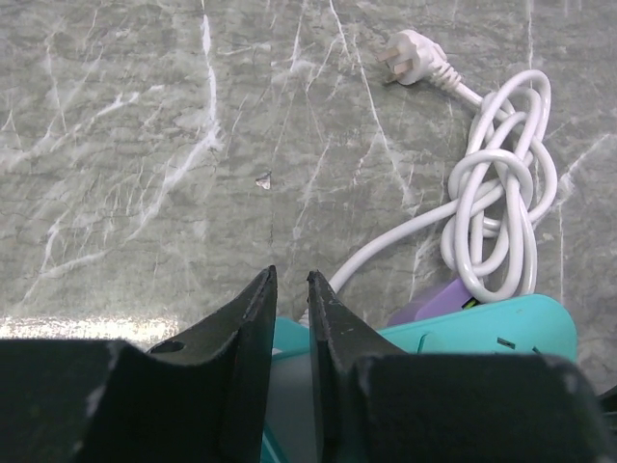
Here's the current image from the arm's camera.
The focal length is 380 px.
<question>To blur out the plug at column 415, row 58 for privacy, which half of the image should I blur, left or right?</question>
<answer>Right.</answer>
<question>If the plug were pushed straight toward the slim teal power strip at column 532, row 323, which way would it move from the camera's view, right or left?</question>
<answer>Right.</answer>
<question>Does the plug fail to be farther from the lens than the slim teal power strip?</question>
<answer>No.</answer>
<question>Suppose a depth sensor's output is colored so far things are bright and near things are dark. Which of the plug or the slim teal power strip shows up darker?</question>
<answer>The slim teal power strip.</answer>
